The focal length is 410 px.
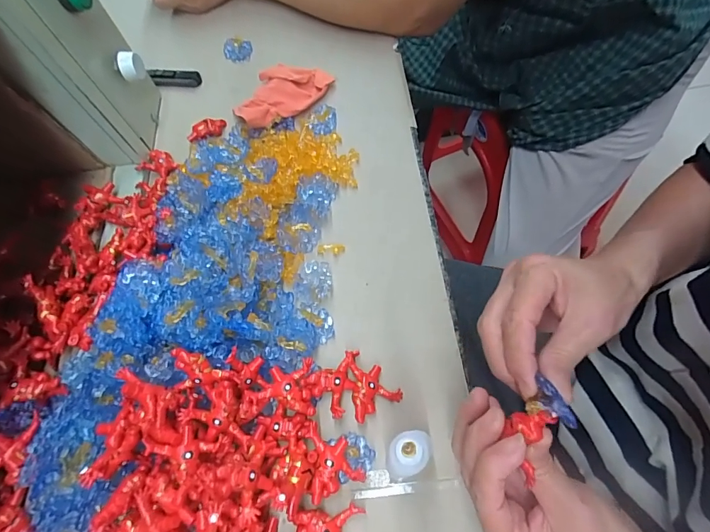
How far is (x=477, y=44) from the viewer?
0.596m

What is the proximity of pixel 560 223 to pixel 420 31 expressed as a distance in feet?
1.097

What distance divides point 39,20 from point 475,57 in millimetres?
532

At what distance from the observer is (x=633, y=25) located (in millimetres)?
479

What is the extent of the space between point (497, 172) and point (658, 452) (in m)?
0.565

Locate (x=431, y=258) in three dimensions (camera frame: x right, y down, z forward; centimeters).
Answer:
(6.6, -0.7, 35.2)

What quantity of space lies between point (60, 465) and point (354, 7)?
0.491 m

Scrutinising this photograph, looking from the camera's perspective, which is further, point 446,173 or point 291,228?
point 446,173

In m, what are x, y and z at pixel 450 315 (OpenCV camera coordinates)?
(0.078, 0.040, 0.332)

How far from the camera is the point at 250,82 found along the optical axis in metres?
0.455

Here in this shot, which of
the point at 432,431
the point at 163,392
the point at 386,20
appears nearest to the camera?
the point at 163,392

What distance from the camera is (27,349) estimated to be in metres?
0.314

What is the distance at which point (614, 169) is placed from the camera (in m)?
0.563

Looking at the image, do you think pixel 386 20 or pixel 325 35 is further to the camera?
pixel 325 35

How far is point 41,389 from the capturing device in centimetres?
29.7

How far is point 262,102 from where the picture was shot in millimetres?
418

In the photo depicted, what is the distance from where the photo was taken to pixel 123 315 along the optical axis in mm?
297

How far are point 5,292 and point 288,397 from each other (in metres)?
0.265

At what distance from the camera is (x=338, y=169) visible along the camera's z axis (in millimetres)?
390

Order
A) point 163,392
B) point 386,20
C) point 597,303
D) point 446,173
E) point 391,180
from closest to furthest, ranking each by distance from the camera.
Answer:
1. point 597,303
2. point 163,392
3. point 391,180
4. point 386,20
5. point 446,173

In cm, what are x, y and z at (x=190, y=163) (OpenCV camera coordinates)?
(-16.2, -10.1, 40.1)

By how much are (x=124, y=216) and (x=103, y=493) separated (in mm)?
227
